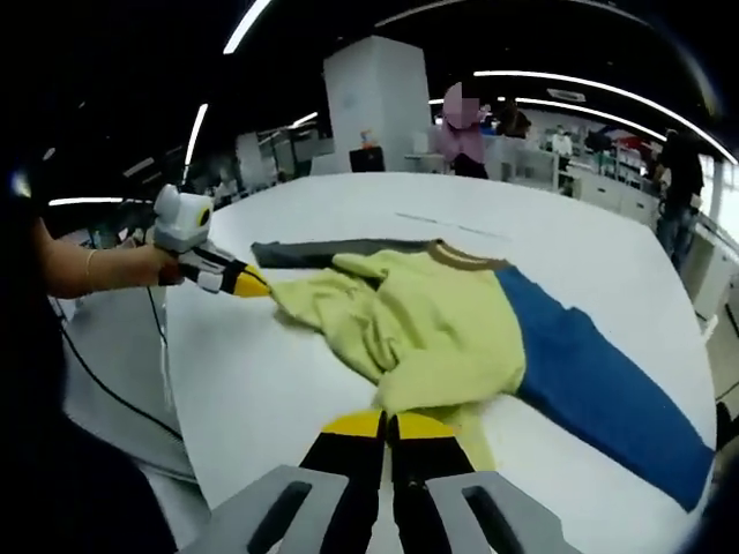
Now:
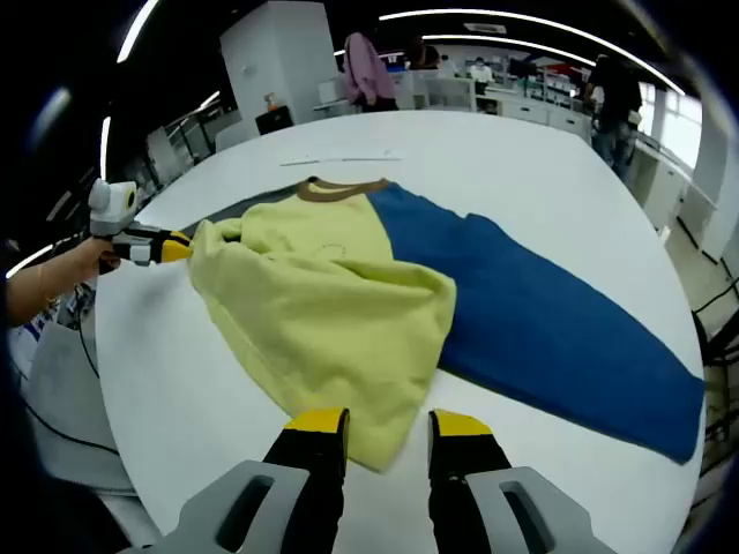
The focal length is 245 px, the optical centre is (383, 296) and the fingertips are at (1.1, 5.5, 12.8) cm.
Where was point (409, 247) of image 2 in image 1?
[531, 328]
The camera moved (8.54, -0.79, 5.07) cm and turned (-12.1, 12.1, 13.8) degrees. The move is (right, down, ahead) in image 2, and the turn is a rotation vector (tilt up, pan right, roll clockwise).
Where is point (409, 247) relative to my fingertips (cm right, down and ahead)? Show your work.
Same point in image 1: (531, 328)
Lens distortion: too large to triangulate
Depth ≈ 21.1 cm
Right of the camera = (x - centre x) × depth / focal length = (409 - 383) × 21.1 / 245 = 2.2 cm
Down from the camera = (y - centre y) × depth / focal length = (247 - 296) × 21.1 / 245 = -4.2 cm
Offset = (right, down, depth) - fingertips = (2.2, -4.2, 21.1) - (1.1, 5.5, 12.8) = (1.1, -9.7, 8.3) cm
Between the fingers? no
